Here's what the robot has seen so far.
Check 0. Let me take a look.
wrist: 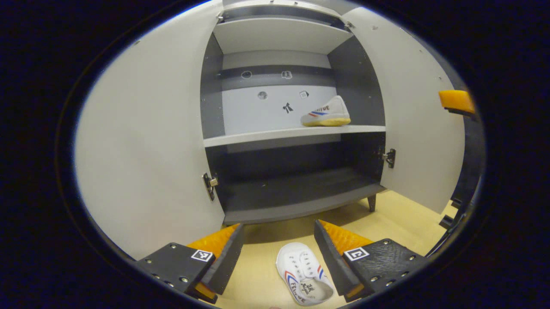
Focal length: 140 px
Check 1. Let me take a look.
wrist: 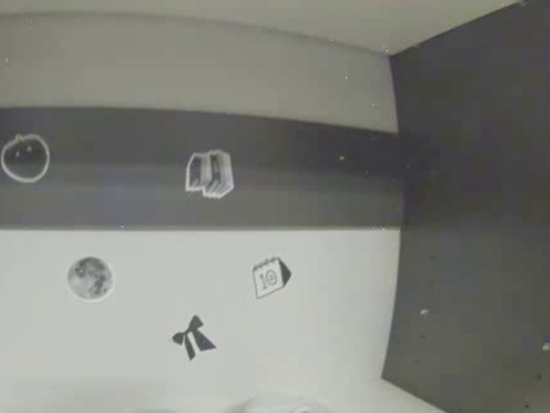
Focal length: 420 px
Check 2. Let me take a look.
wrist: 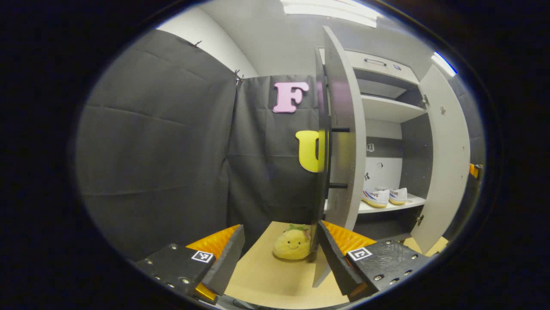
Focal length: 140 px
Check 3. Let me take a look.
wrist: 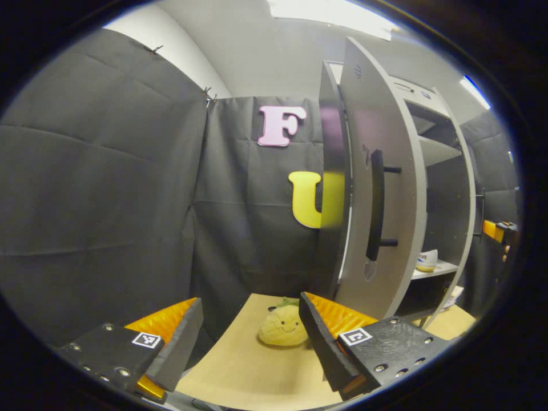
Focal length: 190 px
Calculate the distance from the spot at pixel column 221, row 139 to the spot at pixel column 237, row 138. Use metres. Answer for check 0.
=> ~0.03 m
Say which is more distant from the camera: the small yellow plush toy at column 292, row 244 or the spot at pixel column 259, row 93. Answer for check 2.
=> The spot at pixel column 259, row 93
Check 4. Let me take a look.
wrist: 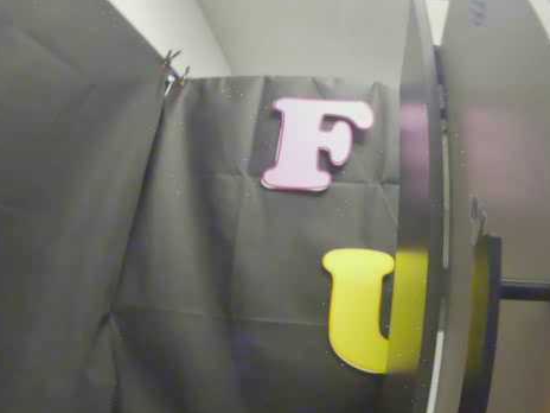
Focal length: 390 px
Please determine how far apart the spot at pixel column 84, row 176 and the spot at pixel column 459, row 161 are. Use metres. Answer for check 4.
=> ~0.85 m
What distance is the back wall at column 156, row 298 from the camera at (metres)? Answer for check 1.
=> ~0.38 m
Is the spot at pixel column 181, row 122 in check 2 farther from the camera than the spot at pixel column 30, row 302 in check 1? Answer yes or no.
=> Yes
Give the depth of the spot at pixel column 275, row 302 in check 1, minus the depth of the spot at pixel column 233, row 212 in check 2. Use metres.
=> -0.59 m
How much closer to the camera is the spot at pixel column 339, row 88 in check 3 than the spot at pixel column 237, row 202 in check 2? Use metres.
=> 0.59 m
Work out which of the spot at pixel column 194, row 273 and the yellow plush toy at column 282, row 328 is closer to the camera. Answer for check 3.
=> The yellow plush toy at column 282, row 328
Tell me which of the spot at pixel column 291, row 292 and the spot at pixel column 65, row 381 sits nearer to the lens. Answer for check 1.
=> The spot at pixel column 65, row 381
